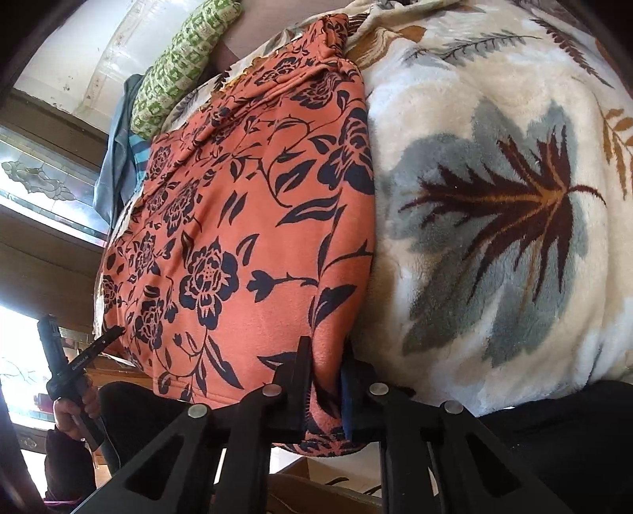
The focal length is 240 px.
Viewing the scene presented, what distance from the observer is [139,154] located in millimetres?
502

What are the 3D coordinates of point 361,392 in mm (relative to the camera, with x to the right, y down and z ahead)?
(14, 39, 75)

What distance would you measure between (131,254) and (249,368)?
0.939 feet

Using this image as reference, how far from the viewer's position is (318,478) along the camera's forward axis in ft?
1.413

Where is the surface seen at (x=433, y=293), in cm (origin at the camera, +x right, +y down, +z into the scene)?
(4.7, 0.7, 9.3)

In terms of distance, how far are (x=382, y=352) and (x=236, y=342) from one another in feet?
0.289

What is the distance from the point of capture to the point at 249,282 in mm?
141

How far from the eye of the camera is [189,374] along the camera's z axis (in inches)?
6.46

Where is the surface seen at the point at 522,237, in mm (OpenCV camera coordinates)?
(86, -17, 77)

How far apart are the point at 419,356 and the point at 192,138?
1.261 feet

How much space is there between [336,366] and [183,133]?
0.465 metres

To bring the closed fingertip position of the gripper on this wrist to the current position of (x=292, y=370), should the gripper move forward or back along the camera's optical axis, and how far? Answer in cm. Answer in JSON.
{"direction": "back", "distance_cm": 4.0}

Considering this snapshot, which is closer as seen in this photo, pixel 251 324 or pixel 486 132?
pixel 486 132

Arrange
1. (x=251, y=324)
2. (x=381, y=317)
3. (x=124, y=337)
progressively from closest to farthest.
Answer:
(x=381, y=317), (x=251, y=324), (x=124, y=337)

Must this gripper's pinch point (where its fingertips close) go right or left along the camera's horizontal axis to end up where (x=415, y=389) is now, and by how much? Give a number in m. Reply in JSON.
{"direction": "right", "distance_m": 0.044}

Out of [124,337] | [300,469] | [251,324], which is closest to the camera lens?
[251,324]

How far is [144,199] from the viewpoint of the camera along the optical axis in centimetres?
34.0

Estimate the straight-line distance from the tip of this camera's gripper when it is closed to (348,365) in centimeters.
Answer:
3.9

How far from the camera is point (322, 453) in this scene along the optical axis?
0.326ft

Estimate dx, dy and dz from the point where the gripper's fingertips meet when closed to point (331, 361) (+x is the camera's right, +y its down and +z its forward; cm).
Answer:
(0.3, -0.4, -3.8)

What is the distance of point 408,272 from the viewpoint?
97mm

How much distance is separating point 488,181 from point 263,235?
0.125 m

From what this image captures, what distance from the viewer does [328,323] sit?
0.308 ft

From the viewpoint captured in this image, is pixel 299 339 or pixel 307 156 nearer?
pixel 299 339

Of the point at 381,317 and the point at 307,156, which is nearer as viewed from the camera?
the point at 381,317

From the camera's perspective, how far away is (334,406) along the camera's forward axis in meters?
0.090

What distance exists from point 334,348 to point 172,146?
45.2 cm
